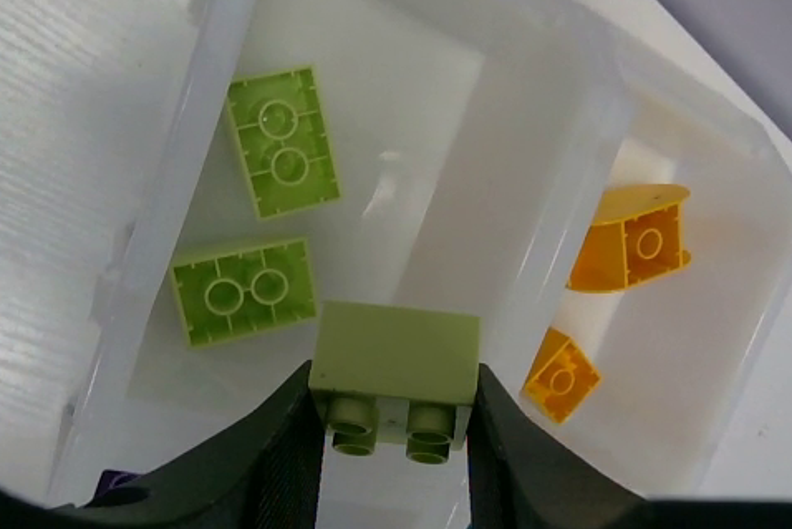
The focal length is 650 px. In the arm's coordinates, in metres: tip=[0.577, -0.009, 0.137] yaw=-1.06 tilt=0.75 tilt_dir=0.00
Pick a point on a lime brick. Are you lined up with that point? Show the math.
Lime brick: at (396, 352)
Spot straight below the gripper: (397, 371)
Offset right in the image ~ -0.007 m
Offset up in the image ~ 0.011 m
Image right, in the arm's axes = (cos(yaw), sin(yaw)) = (cos(-1.06), sin(-1.06)) = (0.489, -0.872)
Image up, in the arm's axes = (-sin(yaw), cos(yaw)) = (0.872, 0.489)
Move = offset right * image right + offset up * image up = -0.007 * (0.489, -0.872) + 0.011 * (0.872, 0.489) = (0.006, 0.011) m
Goal = tip + move = (0.577, -0.009) + (0.006, 0.011) = (0.583, 0.002) m
Distance to move = sqrt(0.006**2 + 0.011**2) = 0.013 m
Lined up (within 0.02 m)? 0.013 < 0.02, so yes
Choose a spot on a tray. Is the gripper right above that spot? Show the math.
Tray: at (393, 75)
Spot straight below the gripper: (397, 371)
Offset right in the image ~ 0.043 m
Offset up in the image ~ 0.075 m
Image right, in the arm's axes = (cos(yaw), sin(yaw)) = (cos(-1.06), sin(-1.06)) = (0.489, -0.872)
Image up, in the arm's axes = (-sin(yaw), cos(yaw)) = (0.872, 0.489)
Move = offset right * image right + offset up * image up = 0.043 * (0.489, -0.872) + 0.075 * (0.872, 0.489) = (0.086, -0.001) m
Goal = tip + move = (0.577, -0.009) + (0.086, -0.001) = (0.663, -0.010) m
Distance to move = sqrt(0.086**2 + (-0.001)**2) = 0.086 m
Lined up (within 0.02 m)? 0.086 >= 0.02, so no
